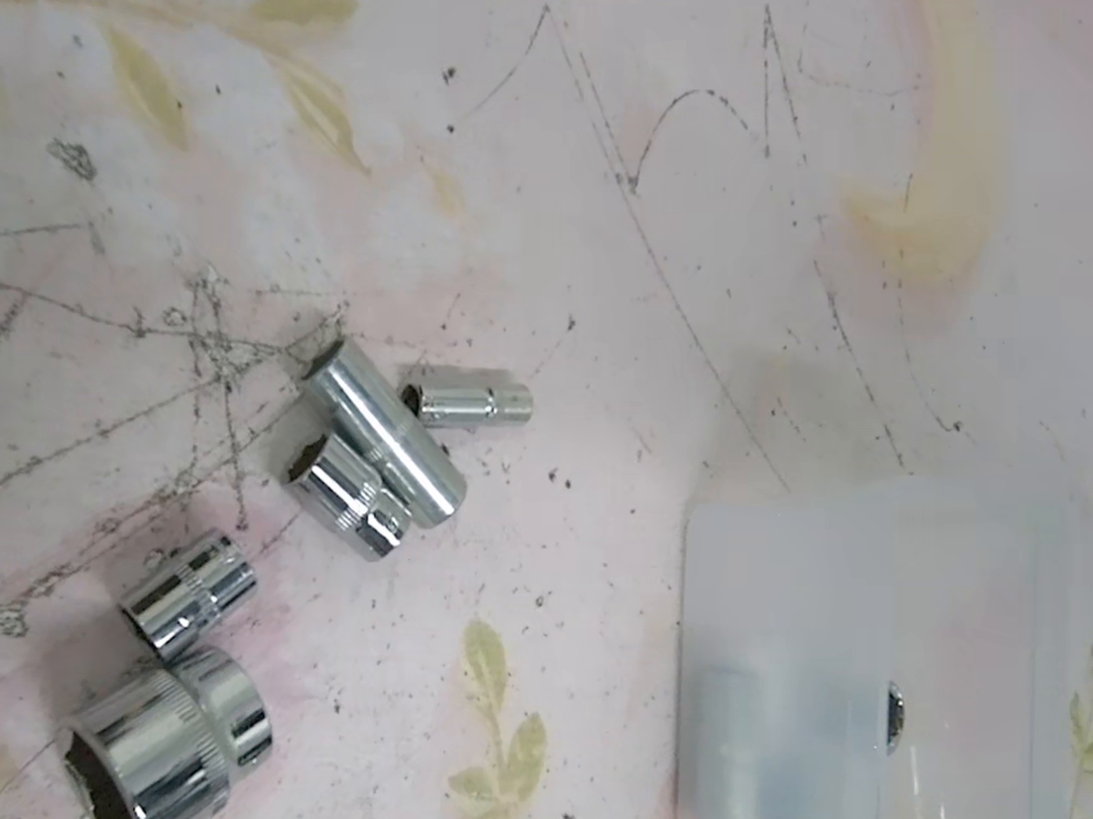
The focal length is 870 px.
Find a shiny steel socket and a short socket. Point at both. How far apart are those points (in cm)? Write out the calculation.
Shiny steel socket: pixel (174, 736), depth ~ 16.4 cm
Short socket: pixel (338, 483), depth ~ 20.0 cm
Offset across the image ~ 5.4 cm
Depth offset = 20.0 - 16.4 = 3.6 cm
Straight-line distance = sqrt(offset across the image**2 + depth offset**2) = sqrt(5.4**2 + 3.6**2) = 6.5 cm
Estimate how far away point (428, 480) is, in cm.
21.5
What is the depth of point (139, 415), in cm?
19.1
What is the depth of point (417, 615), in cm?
23.0
